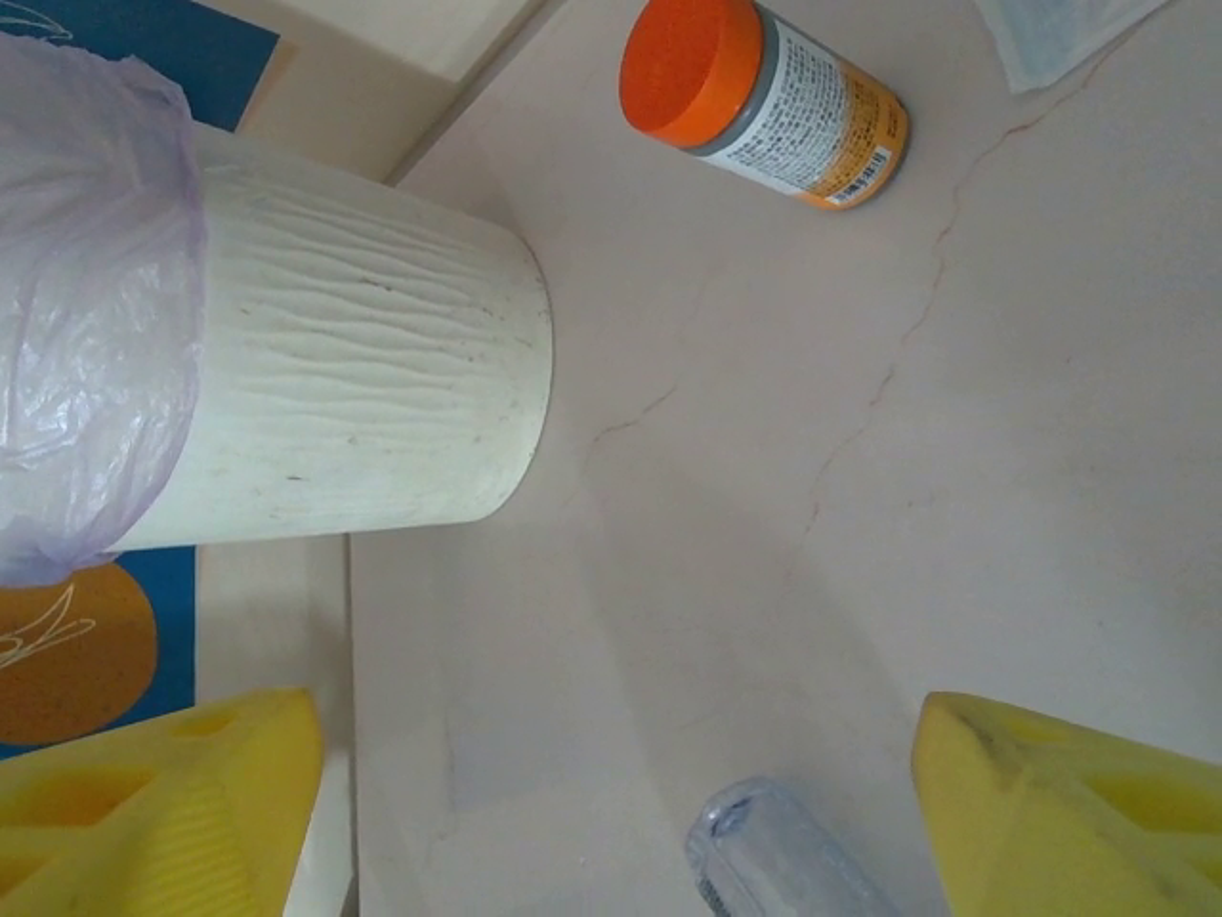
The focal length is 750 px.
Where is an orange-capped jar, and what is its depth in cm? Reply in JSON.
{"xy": [722, 81], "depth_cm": 23.5}
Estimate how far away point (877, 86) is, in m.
0.281
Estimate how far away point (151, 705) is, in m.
0.672
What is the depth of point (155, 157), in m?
0.335
